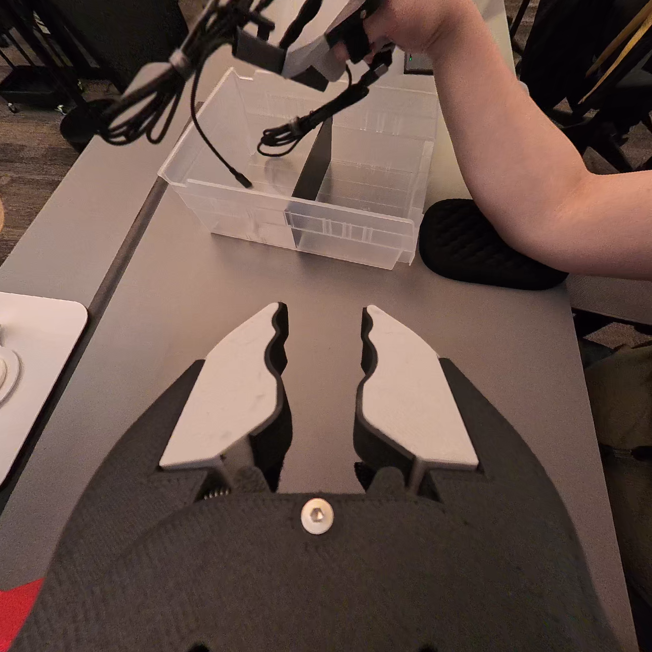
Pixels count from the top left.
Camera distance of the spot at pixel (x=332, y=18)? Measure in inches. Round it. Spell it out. Ten inches.
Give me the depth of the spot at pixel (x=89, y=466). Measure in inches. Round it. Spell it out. Eleven inches.
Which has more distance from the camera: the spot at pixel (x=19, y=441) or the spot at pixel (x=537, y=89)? The spot at pixel (x=537, y=89).
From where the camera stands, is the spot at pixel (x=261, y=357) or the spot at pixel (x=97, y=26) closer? The spot at pixel (x=261, y=357).
